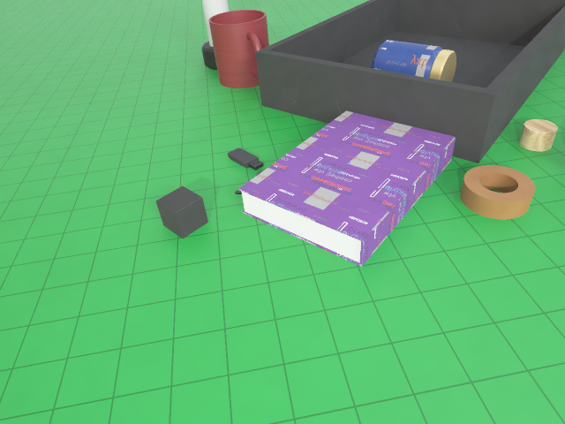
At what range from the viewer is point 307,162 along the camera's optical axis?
1.367ft

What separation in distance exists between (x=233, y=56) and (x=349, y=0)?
23.00 inches

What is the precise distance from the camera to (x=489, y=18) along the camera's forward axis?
0.708 metres

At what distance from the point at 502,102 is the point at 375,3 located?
388 millimetres

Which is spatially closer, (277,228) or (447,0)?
(277,228)

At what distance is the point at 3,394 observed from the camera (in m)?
0.273

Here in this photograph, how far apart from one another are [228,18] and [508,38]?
18.34 inches

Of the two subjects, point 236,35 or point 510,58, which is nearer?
point 236,35

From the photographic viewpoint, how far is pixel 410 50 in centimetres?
54.7

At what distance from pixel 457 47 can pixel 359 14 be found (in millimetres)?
178

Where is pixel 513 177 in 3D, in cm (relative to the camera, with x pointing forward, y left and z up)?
(38.5, -21.1, 3.2)

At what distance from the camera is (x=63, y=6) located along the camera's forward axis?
129.2 cm

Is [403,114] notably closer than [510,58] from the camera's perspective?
Yes

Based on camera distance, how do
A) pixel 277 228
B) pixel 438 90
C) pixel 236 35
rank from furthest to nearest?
pixel 236 35
pixel 438 90
pixel 277 228

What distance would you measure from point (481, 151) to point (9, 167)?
0.543 metres

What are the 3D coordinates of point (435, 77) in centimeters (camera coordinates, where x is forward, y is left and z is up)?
(53.0, -19.2, 16.9)

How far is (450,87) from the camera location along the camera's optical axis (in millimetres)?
418

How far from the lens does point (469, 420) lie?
23.8cm

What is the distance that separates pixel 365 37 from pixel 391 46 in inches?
7.76

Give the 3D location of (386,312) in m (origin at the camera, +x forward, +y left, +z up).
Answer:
(0.301, -0.074, -0.072)

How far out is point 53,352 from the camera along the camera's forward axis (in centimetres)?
29.6

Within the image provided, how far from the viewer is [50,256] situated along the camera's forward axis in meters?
0.377

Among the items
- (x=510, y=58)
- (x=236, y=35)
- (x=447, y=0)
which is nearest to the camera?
(x=236, y=35)
